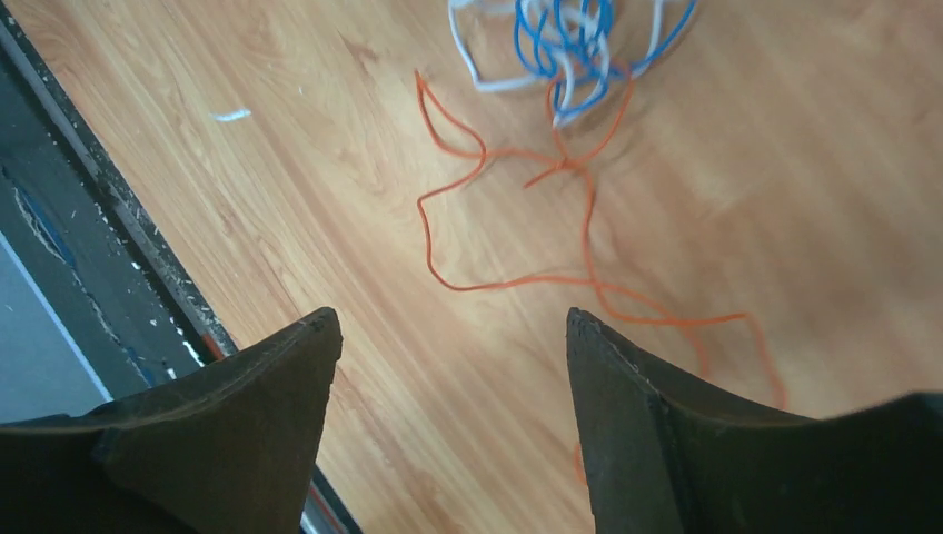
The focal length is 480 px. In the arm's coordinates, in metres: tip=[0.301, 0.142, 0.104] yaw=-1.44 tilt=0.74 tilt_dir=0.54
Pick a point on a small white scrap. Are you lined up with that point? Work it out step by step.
Small white scrap: at (240, 114)
Where the gripper would land if lowered vertically: (521, 263)
Gap right in the image ≈ -0.172 m
Gap up in the image ≈ 0.078 m
Image right, in the arm's axes = (cos(yaw), sin(yaw)) = (cos(-1.44), sin(-1.44)) = (0.130, -0.991)
Image up, in the arm's axes = (-sin(yaw), cos(yaw)) = (0.991, 0.130)
Move = gap right · image right + gap up · image up = -0.172 · (0.130, -0.991) + 0.078 · (0.991, 0.130) = (0.055, 0.181) m
Goal = tip + move = (0.301, 0.142) + (0.055, 0.181) = (0.356, 0.323) m
Length of the move = √(0.055² + 0.181²) = 0.189 m
Lined up (within 0.02 m)? 0.189 ≥ 0.02, so no
